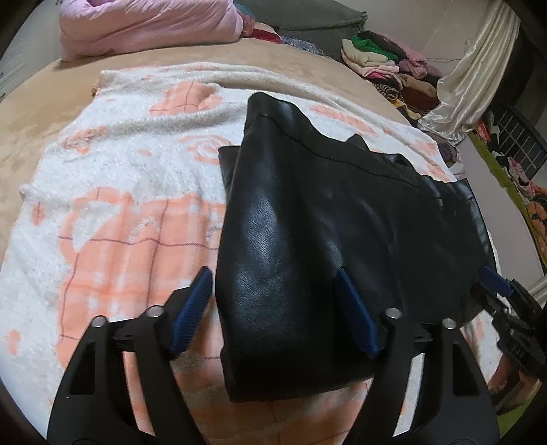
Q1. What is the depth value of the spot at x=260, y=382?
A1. The spot at x=260, y=382 appears at a camera distance of 7.6 centimetres.

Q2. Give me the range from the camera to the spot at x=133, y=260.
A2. Measured from the camera, the spot at x=133, y=260 is 12.4 centimetres away.

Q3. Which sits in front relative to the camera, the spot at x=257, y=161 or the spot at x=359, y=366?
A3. Of the spot at x=359, y=366 and the spot at x=257, y=161, the one nearer the lens is the spot at x=359, y=366.

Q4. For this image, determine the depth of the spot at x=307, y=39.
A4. Along the camera's viewing axis, the spot at x=307, y=39 is 128.0 centimetres out.

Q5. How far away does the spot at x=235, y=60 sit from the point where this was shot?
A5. From the viewpoint of this photo, the spot at x=235, y=60 is 51.4 centimetres away.

